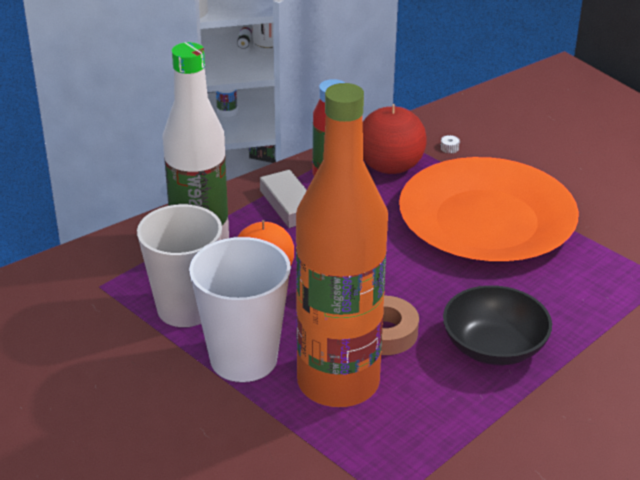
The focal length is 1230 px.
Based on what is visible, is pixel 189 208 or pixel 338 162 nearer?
pixel 338 162

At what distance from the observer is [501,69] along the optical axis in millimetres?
3458

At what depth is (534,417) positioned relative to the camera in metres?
1.09

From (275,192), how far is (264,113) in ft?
4.51

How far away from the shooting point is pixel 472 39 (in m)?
3.60

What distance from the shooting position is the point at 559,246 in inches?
50.79

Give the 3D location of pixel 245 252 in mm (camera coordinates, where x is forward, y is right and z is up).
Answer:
(1123, -68, -11)

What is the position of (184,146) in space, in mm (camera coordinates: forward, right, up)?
(1177, -129, 89)

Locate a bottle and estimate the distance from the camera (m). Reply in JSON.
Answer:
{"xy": [340, 264], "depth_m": 1.002}

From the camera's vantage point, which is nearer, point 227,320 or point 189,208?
point 227,320

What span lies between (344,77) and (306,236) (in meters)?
1.45

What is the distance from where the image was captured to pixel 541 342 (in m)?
1.12

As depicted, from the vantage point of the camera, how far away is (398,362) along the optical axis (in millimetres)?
1147

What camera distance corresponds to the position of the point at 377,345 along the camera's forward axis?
1.08 m

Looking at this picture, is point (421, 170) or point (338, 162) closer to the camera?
point (338, 162)

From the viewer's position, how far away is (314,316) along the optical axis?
104.5 cm

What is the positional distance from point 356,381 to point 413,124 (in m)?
0.38

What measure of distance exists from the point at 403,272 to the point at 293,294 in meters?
0.12
